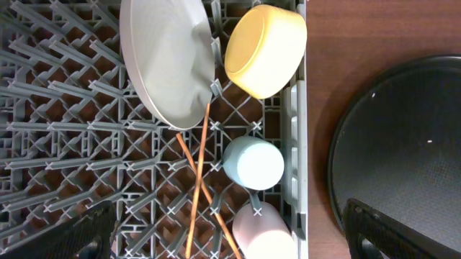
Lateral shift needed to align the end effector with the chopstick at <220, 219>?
1.5cm left
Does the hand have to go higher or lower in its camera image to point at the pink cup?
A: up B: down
B
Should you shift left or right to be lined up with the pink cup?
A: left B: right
B
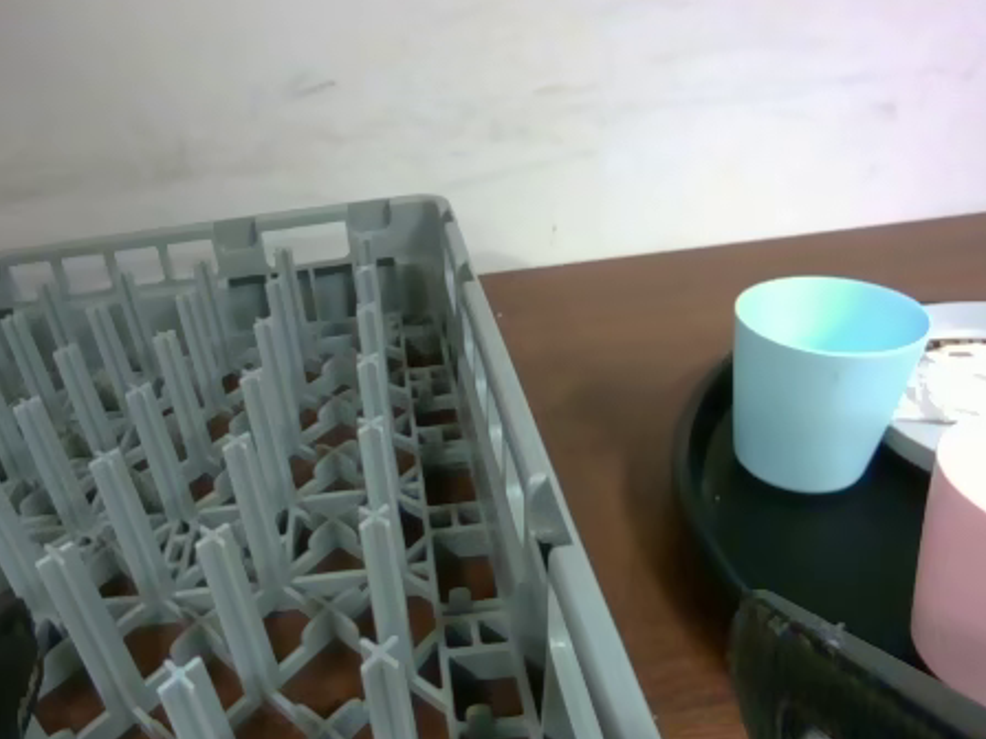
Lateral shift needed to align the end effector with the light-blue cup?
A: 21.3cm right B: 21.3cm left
A
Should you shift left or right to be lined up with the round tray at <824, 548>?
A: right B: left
A
